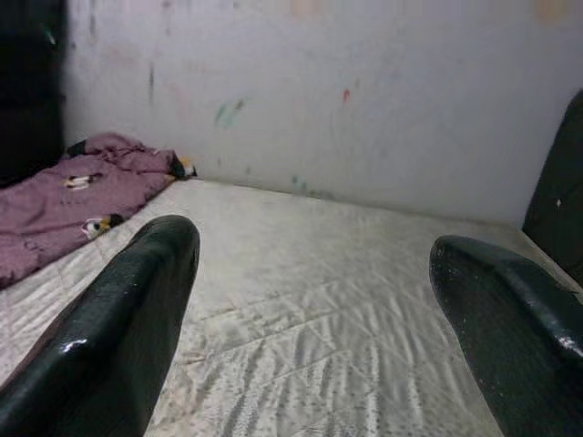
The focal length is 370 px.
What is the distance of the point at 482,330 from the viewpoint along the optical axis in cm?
7.8

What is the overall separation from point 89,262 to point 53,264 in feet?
0.242

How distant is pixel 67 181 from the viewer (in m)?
1.194

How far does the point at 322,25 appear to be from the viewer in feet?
3.956

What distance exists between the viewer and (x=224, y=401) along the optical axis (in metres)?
0.553

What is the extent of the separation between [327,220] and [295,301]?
0.462 meters

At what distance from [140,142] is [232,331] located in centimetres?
104.4

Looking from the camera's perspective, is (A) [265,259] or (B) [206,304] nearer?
(B) [206,304]

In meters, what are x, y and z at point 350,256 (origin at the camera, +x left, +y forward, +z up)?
(-0.154, 1.008, -0.108)

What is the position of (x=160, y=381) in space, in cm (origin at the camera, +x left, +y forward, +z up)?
(2.9, 8.0, -3.6)

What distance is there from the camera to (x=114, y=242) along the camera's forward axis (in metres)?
0.949

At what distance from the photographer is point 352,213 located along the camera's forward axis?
4.249ft

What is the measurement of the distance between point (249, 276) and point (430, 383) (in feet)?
1.442

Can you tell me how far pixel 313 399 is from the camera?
22.55 inches

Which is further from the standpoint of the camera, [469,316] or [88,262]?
[88,262]

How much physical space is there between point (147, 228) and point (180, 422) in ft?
1.721

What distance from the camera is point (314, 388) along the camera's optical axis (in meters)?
0.593

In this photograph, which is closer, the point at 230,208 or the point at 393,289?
the point at 393,289

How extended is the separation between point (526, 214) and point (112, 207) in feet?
4.451

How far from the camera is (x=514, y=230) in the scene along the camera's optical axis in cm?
128.2

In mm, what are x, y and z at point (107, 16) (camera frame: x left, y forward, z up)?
(664, 1313, 712)

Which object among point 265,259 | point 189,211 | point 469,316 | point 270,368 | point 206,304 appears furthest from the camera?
point 189,211

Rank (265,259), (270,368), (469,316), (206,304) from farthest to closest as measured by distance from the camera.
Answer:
1. (265,259)
2. (206,304)
3. (270,368)
4. (469,316)
